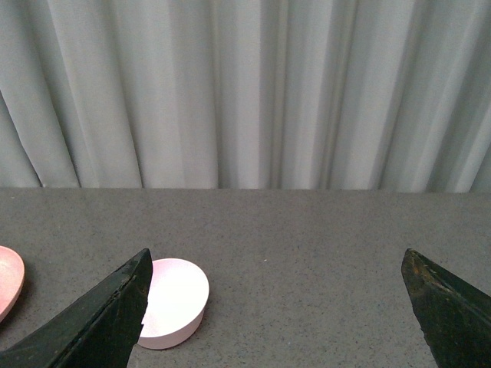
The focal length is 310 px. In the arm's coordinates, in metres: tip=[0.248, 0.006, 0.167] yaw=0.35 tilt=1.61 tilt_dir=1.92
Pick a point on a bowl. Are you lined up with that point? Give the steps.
Bowl: at (175, 301)
Where the gripper would land if it went straight down: below the picture
Gap right in the picture ≈ -0.114 m
Gap up in the picture ≈ 0.228 m
Picture right, in the arm's axes = (cos(yaw), sin(yaw)) = (cos(0.35), sin(0.35)) = (0.939, 0.343)
Picture up, in the arm's axes = (-sin(yaw), cos(yaw)) = (-0.343, 0.939)
Move = gap right · picture right + gap up · picture up = -0.114 · (0.939, 0.343) + 0.228 · (-0.343, 0.939) = (-0.185, 0.175) m
Target = tip + move = (0.248, 0.006) + (-0.185, 0.175) = (0.063, 0.181) m
Length of the move = √((-0.185)² + 0.175²) = 0.255 m
Lined up (within 0.02 m)? 0.255 ≥ 0.02, so no
